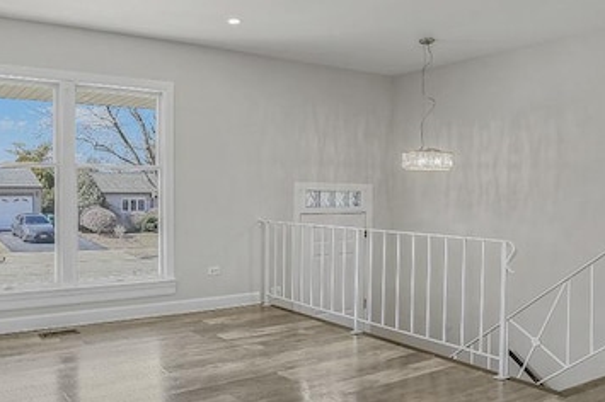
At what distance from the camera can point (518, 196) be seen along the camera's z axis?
19.7 ft

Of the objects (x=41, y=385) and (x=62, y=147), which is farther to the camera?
(x=62, y=147)

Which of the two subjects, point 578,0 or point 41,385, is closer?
point 41,385

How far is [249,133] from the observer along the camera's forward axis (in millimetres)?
5795

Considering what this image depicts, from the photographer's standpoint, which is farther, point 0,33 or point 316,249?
point 316,249

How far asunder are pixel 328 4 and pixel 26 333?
3659mm

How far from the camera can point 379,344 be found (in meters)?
4.38

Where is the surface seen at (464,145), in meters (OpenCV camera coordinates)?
(1.77, -0.62, 6.52)

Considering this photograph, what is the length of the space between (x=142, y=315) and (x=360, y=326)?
200 centimetres

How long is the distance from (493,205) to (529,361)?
5.40 feet

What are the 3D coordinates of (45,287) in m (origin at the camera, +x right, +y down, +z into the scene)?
(-2.26, 0.76, 4.50)

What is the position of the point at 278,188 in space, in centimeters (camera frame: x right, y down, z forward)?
(-28, -14, 603)

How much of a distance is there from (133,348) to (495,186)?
416 centimetres

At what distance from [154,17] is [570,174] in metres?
4.10

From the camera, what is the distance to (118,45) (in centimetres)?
491

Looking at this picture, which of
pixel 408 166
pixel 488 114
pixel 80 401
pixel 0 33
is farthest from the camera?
pixel 488 114

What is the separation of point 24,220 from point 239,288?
2284 mm

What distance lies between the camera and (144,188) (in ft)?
16.8

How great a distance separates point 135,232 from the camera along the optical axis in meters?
5.09

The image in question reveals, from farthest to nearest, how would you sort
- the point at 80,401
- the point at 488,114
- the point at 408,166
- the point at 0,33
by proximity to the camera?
the point at 488,114, the point at 408,166, the point at 0,33, the point at 80,401

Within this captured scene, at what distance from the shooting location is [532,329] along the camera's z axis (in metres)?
5.92

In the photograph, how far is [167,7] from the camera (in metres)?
4.26

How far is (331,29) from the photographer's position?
510 cm
